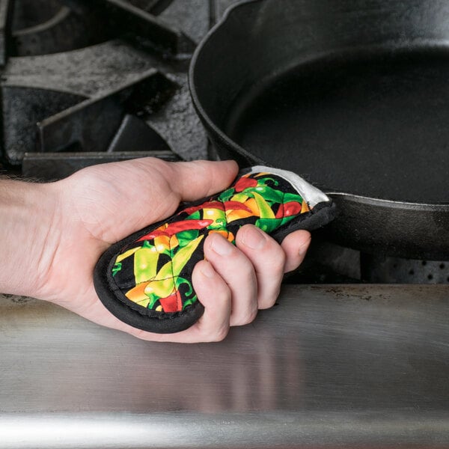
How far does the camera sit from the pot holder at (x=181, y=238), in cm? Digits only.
53.4
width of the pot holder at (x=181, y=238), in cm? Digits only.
6.2
